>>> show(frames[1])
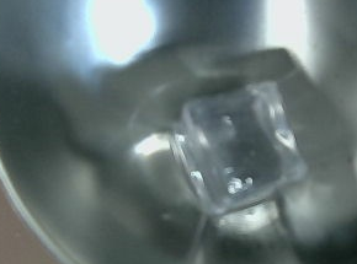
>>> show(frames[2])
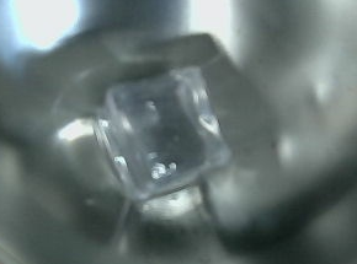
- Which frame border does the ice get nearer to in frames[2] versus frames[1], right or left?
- Left
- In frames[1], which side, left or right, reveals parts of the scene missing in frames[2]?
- Left
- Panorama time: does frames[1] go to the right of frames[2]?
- No
